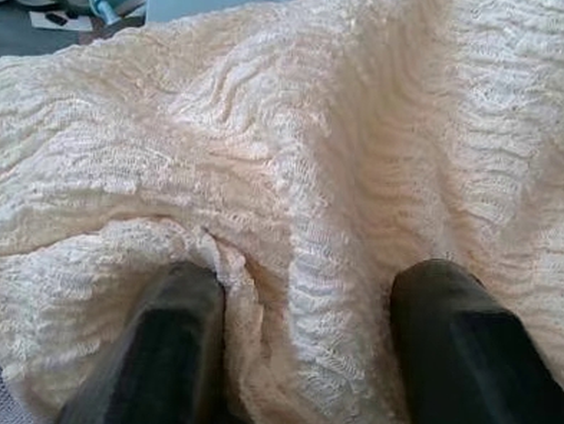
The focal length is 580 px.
Q1. Along the optical axis, what's the offset from pixel (228, 371) to the cream textured cloth at (378, 141)?
A1. 32 mm

Q2. please estimate depth for pixel (515, 125)
A2. 115 mm

Q3. Is pixel (200, 223) more than 50 mm from where the picture was taken?
A3. yes

Q4. Is it the case that pixel (19, 12) lies farther from the camera than pixel (231, 78)?
A4. yes

